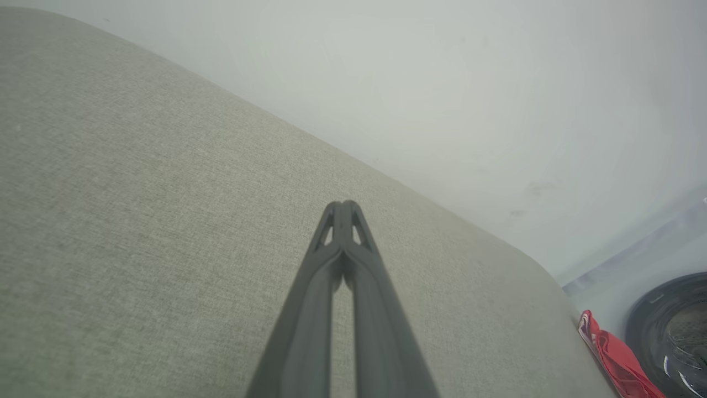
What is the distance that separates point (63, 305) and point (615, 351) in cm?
67.6

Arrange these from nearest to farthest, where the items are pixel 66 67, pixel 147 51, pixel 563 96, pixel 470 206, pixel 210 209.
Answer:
pixel 210 209
pixel 66 67
pixel 147 51
pixel 563 96
pixel 470 206

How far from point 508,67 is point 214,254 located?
66.9 cm

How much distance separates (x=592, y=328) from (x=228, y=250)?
60.3 cm

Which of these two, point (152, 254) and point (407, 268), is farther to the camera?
point (407, 268)

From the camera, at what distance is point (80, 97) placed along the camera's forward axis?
0.764 ft

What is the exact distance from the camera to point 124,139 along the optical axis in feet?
0.738

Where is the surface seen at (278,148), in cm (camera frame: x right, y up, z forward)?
(-9.7, 5.4, 35.0)

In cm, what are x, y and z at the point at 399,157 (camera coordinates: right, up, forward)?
(12.1, 8.4, 71.1)

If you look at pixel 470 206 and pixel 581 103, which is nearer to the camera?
pixel 581 103

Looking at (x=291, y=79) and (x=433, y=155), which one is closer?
(x=291, y=79)

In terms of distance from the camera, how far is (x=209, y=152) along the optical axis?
270mm

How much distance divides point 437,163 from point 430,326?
1.730ft

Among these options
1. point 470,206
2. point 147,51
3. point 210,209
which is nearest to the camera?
point 210,209

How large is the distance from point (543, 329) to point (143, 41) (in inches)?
34.85

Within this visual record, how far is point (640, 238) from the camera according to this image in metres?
0.937

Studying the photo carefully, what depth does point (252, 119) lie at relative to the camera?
1.250 feet

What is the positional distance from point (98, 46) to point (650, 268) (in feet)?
5.185

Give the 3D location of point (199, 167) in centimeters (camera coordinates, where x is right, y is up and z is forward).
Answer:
(-14.2, 2.1, 24.8)

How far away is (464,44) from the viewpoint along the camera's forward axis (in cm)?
55.7

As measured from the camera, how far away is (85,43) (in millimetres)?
302

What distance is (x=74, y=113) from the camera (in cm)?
21.6

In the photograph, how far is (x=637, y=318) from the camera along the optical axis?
2.930 feet
